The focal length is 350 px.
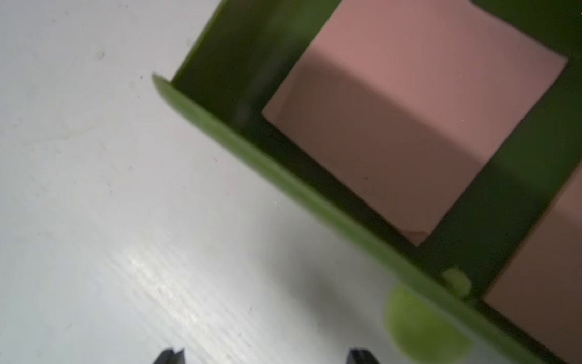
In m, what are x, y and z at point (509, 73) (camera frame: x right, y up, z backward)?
(0.078, 0.037, -0.135)

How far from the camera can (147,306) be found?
0.487 ft

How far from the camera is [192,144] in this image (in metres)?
0.15

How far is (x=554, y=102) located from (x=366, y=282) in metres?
0.09

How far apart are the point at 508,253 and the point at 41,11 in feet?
0.74

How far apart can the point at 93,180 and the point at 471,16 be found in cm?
16.8

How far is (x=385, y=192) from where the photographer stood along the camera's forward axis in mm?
138

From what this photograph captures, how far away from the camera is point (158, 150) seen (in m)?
0.15

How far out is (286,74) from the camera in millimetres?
142

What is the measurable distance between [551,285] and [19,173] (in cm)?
22.7

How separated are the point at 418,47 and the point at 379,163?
0.04 meters

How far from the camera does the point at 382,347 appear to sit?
0.14 metres

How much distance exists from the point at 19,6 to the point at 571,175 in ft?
0.81

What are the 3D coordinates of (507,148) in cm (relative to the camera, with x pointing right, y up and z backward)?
(7.7, 1.2, -13.5)

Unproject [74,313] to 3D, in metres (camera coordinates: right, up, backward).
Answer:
(-0.100, -0.056, -0.152)

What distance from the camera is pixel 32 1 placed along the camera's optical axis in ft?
0.51

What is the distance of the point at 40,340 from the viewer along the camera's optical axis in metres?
0.15

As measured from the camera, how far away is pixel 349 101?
0.14 meters
